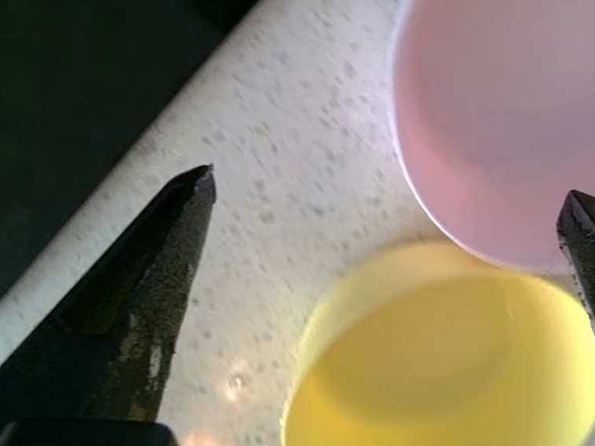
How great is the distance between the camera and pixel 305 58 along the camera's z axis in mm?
171

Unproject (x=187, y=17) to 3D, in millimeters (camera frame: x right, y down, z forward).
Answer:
(-33, -63, 159)

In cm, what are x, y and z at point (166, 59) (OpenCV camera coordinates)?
(-4.0, -5.1, 16.3)

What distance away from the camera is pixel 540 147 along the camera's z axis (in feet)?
0.621

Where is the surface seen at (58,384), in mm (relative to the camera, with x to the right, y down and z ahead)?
(-30, 21, 68)

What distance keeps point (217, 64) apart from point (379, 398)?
152mm

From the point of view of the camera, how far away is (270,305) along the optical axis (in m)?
0.208

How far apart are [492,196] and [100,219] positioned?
0.143 m

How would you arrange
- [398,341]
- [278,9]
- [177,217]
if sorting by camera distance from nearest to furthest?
[177,217] < [278,9] < [398,341]

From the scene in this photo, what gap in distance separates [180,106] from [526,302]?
0.491 feet

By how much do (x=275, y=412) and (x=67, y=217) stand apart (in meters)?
0.120

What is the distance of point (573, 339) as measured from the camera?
0.597ft

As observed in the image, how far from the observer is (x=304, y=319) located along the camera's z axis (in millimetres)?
214

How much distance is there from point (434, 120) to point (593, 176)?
2.58 inches

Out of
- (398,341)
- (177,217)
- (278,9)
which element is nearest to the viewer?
(177,217)

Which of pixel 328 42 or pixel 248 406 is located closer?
pixel 328 42

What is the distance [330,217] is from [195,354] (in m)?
0.080

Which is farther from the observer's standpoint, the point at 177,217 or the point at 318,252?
the point at 318,252

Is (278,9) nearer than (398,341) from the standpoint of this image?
Yes

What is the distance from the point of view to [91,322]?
0.078 meters

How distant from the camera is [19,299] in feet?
0.641

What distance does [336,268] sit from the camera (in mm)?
205

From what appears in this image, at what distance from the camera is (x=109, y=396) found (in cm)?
7.1
